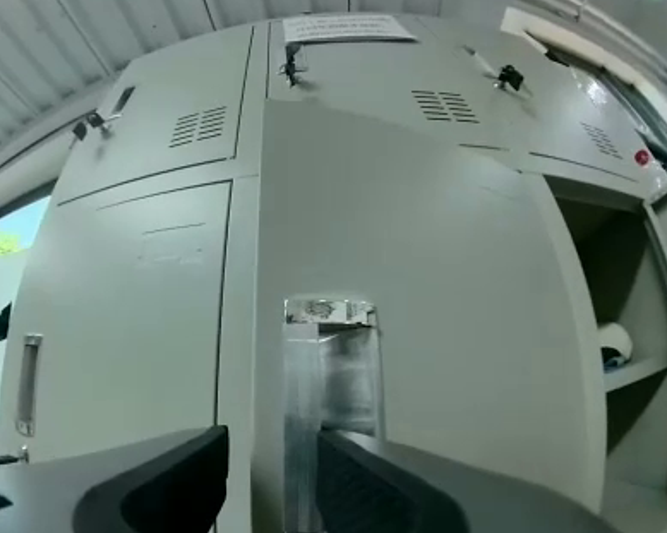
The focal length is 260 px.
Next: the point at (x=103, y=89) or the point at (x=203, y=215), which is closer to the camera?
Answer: The point at (x=203, y=215)
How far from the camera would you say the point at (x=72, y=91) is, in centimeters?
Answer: 104.6cm
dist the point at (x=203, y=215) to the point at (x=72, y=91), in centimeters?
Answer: 214.9cm
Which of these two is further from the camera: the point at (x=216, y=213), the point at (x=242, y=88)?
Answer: The point at (x=242, y=88)
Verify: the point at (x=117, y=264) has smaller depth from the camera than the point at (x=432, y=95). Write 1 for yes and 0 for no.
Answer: 1
